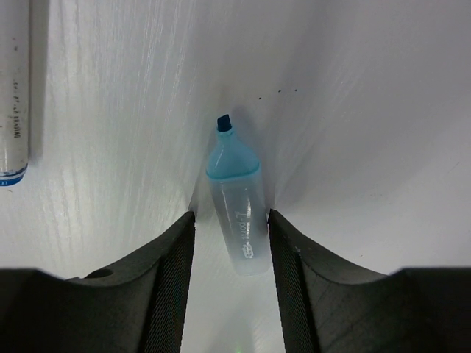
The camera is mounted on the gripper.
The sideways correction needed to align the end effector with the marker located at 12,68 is 6.4 centimetres to the left.
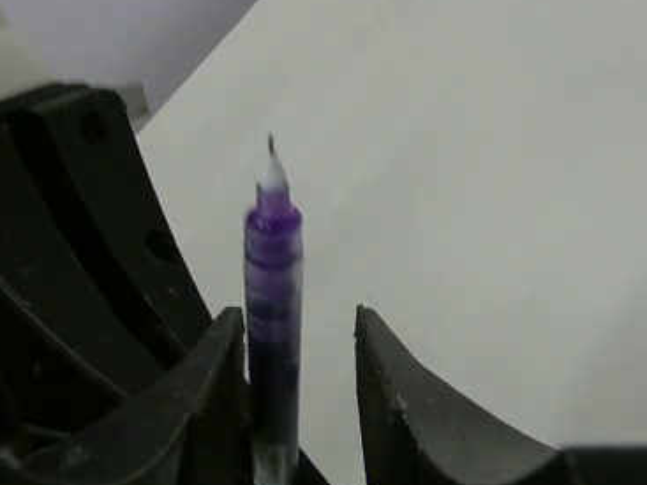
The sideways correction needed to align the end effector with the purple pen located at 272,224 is 0.3 centimetres to the left.
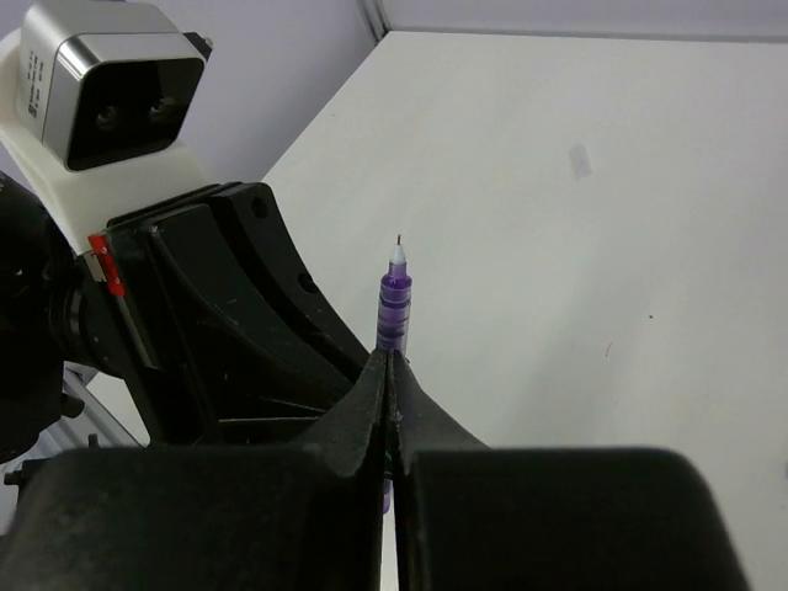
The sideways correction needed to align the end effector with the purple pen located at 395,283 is 0.3 centimetres to the right.
